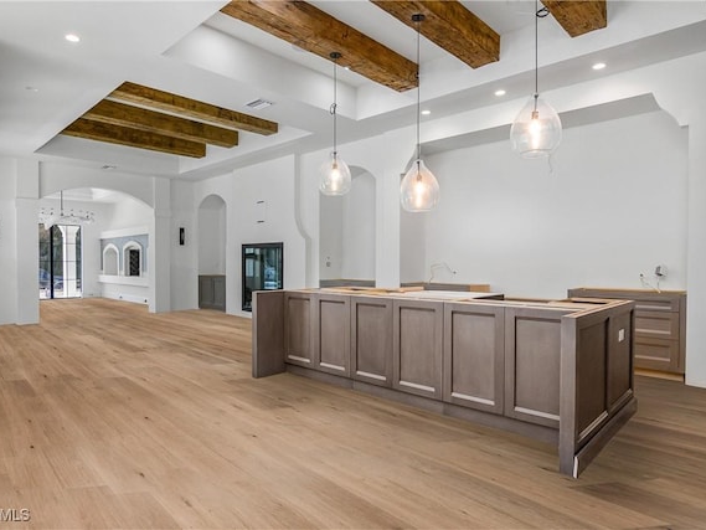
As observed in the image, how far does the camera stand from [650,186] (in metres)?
5.24

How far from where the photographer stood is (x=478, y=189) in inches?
267

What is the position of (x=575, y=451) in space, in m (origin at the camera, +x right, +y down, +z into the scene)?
(1.27, 1.06, 2.67)

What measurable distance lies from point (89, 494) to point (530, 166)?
5918mm

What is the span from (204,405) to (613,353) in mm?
3198

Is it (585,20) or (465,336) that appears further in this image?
(585,20)

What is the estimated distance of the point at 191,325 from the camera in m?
8.42

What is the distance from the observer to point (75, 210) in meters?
14.3

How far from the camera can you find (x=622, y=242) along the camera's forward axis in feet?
17.9

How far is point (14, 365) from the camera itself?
205 inches

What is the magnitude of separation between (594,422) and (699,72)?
363cm

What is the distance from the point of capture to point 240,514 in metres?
2.21

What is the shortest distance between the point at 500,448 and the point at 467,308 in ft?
3.23

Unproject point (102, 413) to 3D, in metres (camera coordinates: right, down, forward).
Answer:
(-1.99, 1.18, 3.60)

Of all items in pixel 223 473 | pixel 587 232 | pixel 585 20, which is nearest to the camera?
pixel 223 473

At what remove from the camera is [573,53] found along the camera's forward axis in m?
4.46

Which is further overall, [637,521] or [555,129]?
[555,129]

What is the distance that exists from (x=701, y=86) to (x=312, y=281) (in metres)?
5.94

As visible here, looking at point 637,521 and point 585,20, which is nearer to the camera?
point 637,521

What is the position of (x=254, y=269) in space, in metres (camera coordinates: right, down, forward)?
(-2.01, 0.10, 9.39)

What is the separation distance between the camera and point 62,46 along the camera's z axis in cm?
418

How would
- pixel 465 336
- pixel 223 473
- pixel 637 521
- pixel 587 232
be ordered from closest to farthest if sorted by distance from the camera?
1. pixel 637 521
2. pixel 223 473
3. pixel 465 336
4. pixel 587 232

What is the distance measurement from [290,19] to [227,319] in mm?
6505
